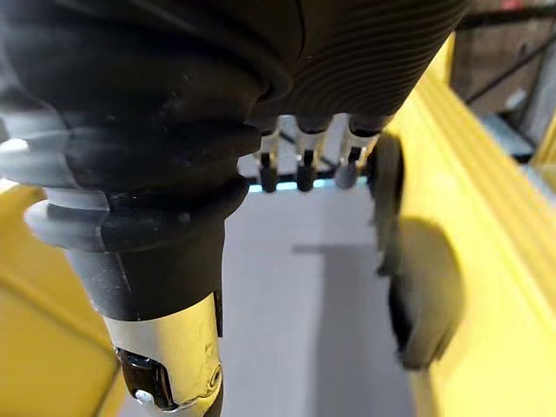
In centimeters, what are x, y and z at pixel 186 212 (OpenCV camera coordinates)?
(-2.0, -0.1, 6.2)

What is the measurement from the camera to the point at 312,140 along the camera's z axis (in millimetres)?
154

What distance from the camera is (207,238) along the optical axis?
0.074 m

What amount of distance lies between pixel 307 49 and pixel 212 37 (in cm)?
2.7

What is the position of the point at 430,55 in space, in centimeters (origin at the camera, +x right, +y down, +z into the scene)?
(4.3, -4.4, 7.1)

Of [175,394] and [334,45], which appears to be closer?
[334,45]

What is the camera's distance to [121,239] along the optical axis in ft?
0.191

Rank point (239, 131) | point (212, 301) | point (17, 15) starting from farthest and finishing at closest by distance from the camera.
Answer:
1. point (212, 301)
2. point (239, 131)
3. point (17, 15)

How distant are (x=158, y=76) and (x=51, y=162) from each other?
0.089 ft

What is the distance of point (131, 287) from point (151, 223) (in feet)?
0.074

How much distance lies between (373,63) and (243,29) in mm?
41

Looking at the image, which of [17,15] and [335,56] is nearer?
[17,15]

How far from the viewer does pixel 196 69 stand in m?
0.049

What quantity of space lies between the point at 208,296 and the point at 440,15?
0.098 meters

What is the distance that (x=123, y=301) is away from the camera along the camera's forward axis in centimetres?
7.1

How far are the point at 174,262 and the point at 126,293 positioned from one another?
15mm

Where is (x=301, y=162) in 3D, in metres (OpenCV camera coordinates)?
(0.021, -0.037, 0.177)

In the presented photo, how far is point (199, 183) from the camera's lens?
63 millimetres

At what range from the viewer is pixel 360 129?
5.14 inches

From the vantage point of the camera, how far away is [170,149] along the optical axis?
0.174ft

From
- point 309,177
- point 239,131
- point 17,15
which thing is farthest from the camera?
point 309,177

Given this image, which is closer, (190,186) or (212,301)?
(190,186)

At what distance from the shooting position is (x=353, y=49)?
0.220 feet
